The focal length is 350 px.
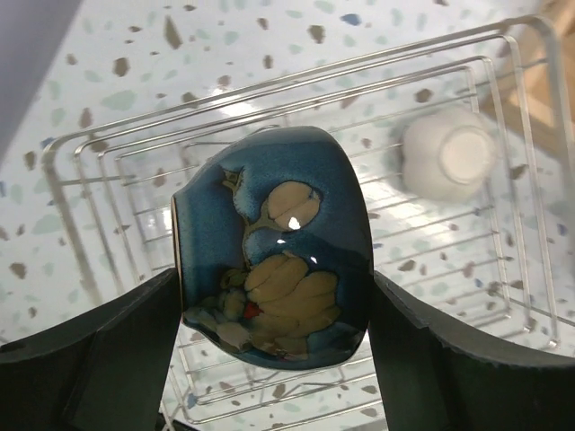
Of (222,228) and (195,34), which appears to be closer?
(222,228)

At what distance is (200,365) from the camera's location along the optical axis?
0.401 meters

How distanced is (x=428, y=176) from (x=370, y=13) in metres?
0.181

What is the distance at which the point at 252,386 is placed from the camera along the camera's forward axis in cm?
40.9

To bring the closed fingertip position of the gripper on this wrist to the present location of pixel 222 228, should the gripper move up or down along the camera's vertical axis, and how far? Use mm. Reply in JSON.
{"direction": "up", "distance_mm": 21}

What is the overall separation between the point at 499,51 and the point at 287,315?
1.312 ft

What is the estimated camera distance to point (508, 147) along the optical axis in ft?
1.279

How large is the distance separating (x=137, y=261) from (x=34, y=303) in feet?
0.400

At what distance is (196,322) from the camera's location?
12.9 cm

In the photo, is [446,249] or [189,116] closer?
[189,116]

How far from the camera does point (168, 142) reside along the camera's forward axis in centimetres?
36.4

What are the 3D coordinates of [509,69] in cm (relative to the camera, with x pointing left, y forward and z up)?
(-22.0, 35.1, 15.1)

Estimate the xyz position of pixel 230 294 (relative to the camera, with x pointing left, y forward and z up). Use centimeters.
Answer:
(2.2, 12.2, -2.7)

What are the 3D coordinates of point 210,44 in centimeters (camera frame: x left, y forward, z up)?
(8.4, 35.4, 17.7)

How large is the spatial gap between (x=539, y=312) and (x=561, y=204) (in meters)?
0.132

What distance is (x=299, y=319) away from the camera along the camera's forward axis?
0.120 meters

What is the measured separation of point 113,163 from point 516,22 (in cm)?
43.6

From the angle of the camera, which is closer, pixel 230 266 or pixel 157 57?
pixel 230 266

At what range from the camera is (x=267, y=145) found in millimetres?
132

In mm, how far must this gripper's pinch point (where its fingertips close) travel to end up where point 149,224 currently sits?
270

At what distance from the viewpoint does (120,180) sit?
366 mm

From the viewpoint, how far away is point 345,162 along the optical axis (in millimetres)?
127

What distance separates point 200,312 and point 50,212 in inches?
12.98

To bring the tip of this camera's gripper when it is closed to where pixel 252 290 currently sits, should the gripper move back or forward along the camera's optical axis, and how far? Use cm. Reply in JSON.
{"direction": "back", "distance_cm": 2.9}

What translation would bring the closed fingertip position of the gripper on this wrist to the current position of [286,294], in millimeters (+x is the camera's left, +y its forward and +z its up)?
(-6, -29, -1)
